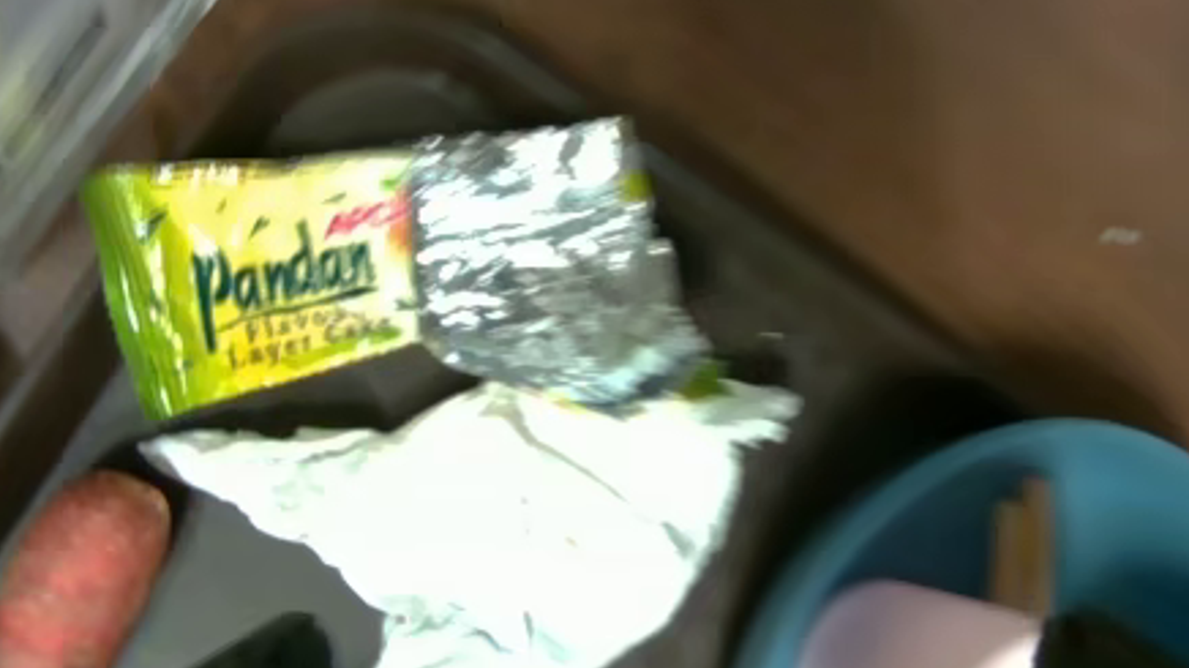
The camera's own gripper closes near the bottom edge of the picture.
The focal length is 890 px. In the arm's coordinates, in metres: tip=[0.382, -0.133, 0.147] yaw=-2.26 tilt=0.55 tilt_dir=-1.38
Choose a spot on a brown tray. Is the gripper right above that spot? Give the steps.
Brown tray: at (391, 72)
Where the gripper would land: (477, 453)
Gap right in the picture ≈ -0.020 m
Gap up in the picture ≈ 0.097 m
Picture right, in the arm's axes = (cos(yaw), sin(yaw)) = (cos(-2.26), sin(-2.26)) = (-0.636, -0.772)
Picture up, in the arm's axes = (-sin(yaw), cos(yaw)) = (0.772, -0.636)
Move = gap right · picture right + gap up · picture up = -0.020 · (-0.636, -0.772) + 0.097 · (0.772, -0.636) = (0.088, -0.046) m
New position = tip + move = (0.382, -0.133) + (0.088, -0.046) = (0.470, -0.179) m
Distance to move = √(0.088² + (-0.046)²) = 0.099 m
Lined up (within 0.02 m)? 0.099 ≥ 0.02, so no
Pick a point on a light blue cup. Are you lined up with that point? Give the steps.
Light blue cup: at (1168, 560)
Where the gripper would land: (477, 453)
Gap right in the picture ≈ 0.224 m
Gap up in the picture ≈ -0.045 m
Picture right, in the arm's axes = (cos(yaw), sin(yaw)) = (cos(-2.26), sin(-2.26)) = (-0.636, -0.772)
Picture up, in the arm's axes = (-sin(yaw), cos(yaw)) = (0.772, -0.636)
Move = gap right · picture right + gap up · picture up = 0.224 · (-0.636, -0.772) + (-0.045) · (0.772, -0.636) = (-0.177, -0.144) m
New position = tip + move = (0.382, -0.133) + (-0.177, -0.144) = (0.205, -0.277) m
Distance to move = √((-0.177)² + (-0.144)²) = 0.228 m
Lined up (within 0.02 m)? 0.228 ≥ 0.02, so no
